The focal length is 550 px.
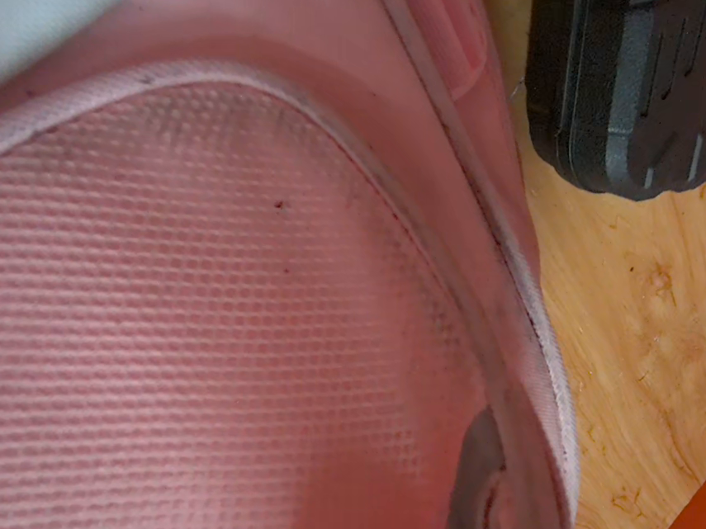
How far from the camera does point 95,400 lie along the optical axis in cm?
10.5

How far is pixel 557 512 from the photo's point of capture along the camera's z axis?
84mm

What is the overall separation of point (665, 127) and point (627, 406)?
0.279 metres

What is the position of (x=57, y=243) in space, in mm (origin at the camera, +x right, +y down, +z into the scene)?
(-44, -2, 106)

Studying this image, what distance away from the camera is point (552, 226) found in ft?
1.013

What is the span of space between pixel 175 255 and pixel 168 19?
37mm

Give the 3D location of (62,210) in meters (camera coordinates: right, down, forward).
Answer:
(-0.044, -0.007, 0.106)

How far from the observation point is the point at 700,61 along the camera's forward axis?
0.716ft

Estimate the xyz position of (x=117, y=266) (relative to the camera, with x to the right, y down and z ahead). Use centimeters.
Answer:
(-3.7, 0.1, 10.7)

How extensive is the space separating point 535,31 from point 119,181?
0.202 m

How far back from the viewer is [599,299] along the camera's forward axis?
35.5 centimetres

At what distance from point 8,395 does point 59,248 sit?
23mm

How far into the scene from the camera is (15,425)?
0.103 metres

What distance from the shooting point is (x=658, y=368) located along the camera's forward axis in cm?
42.5

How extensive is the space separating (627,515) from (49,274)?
1.864 ft

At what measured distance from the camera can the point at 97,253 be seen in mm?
107

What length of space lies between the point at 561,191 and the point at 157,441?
25.6 centimetres

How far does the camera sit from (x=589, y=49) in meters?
0.218
